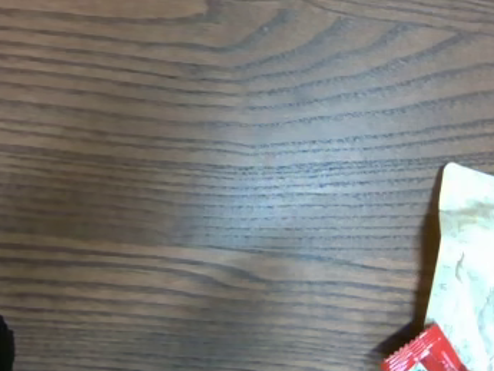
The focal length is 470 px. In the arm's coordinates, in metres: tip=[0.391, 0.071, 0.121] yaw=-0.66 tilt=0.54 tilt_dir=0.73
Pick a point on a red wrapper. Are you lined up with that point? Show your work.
Red wrapper: pixel (425, 370)
Where the gripper would land: (220, 267)
Error right in the picture ~ 0.094 m
Error up in the picture ~ -0.046 m
Picture right, in the arm's axes = (cos(yaw), sin(yaw)) = (cos(-0.66), sin(-0.66)) = (0.790, -0.613)
Picture up, in the arm's axes = (-sin(yaw), cos(yaw)) = (0.613, 0.790)
Move = error right * picture right + error up * picture up = 0.094 * (0.790, -0.613) + (-0.046) * (0.613, 0.790) = (0.046, -0.094) m
New position = tip + move = (0.391, 0.071) + (0.046, -0.094) = (0.437, -0.023) m
Distance to move = sqrt(0.046**2 + (-0.094)**2) = 0.105 m
Lined up (within 0.02 m)? 0.105 >= 0.02, so no
